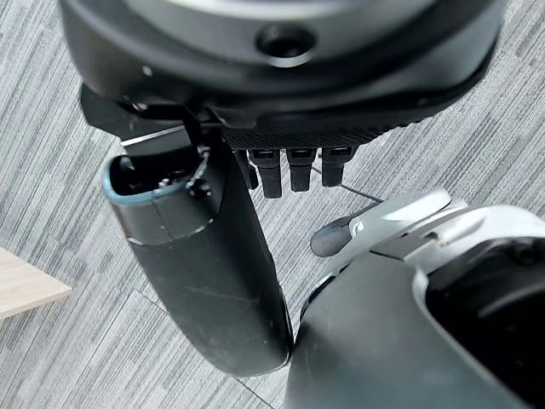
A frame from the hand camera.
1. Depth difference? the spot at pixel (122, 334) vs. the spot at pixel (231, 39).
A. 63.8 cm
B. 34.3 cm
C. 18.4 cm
A. 63.8 cm
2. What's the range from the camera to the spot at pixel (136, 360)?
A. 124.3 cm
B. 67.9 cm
B. 67.9 cm
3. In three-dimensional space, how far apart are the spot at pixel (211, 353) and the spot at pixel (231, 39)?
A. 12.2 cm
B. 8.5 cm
B. 8.5 cm
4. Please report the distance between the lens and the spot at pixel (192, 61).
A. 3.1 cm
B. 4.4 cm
B. 4.4 cm
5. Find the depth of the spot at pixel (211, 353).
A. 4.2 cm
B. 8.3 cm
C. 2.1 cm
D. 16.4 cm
B. 8.3 cm
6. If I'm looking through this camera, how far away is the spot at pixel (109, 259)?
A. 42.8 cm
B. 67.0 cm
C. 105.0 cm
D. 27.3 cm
B. 67.0 cm
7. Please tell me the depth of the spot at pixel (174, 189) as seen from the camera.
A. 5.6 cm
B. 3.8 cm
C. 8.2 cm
A. 5.6 cm
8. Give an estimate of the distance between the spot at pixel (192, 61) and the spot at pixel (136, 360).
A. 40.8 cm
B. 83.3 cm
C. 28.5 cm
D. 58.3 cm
B. 83.3 cm
